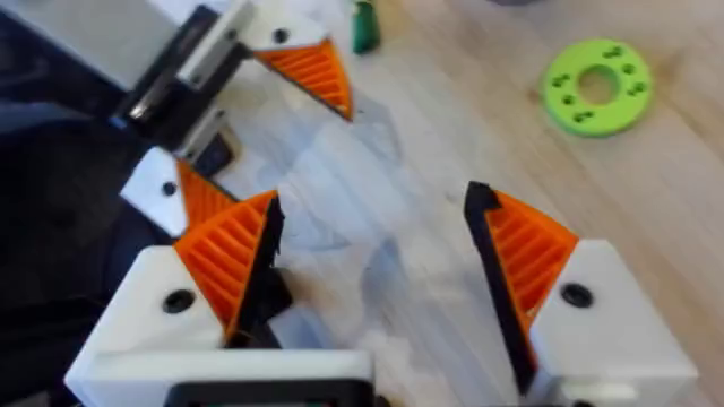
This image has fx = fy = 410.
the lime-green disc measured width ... 0.099 m
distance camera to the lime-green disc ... 0.398 m
